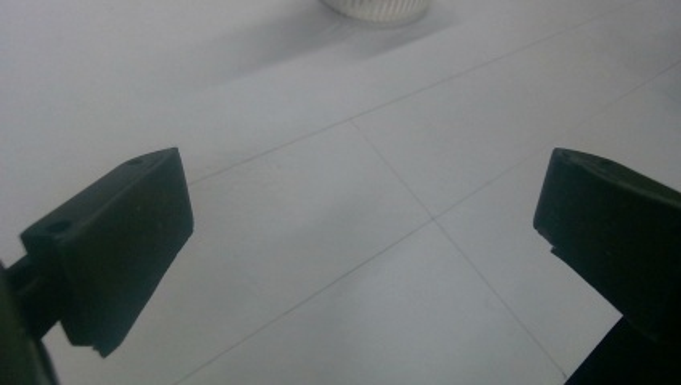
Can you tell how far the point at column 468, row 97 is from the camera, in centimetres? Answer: 28.7 cm
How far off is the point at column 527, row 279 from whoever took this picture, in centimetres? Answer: 20.9 cm
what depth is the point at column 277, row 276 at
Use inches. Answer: 7.3 in
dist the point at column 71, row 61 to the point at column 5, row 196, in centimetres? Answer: 10.8 cm
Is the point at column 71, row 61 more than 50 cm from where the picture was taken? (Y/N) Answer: N
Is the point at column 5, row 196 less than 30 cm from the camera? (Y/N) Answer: Y
